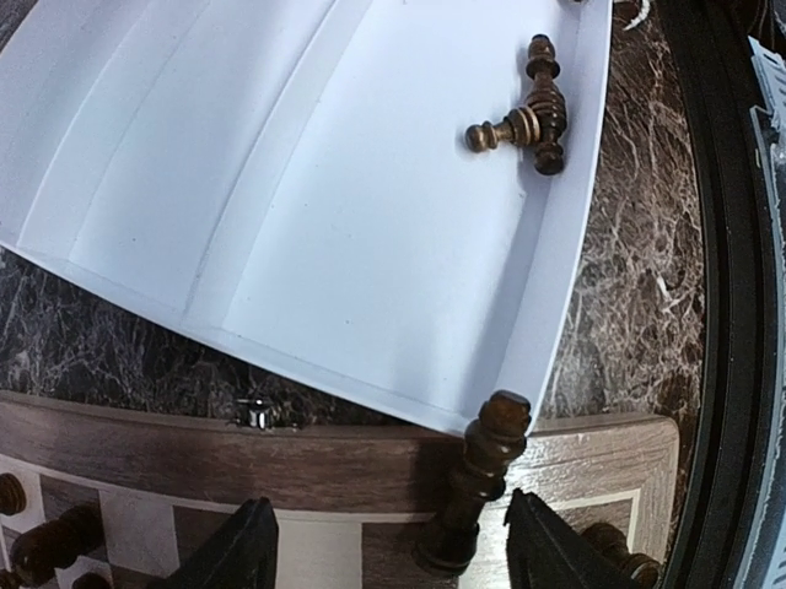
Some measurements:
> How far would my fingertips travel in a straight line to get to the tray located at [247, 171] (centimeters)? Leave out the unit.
12.8
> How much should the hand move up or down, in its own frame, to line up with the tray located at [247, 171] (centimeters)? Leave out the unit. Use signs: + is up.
6.9
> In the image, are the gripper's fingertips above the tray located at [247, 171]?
no
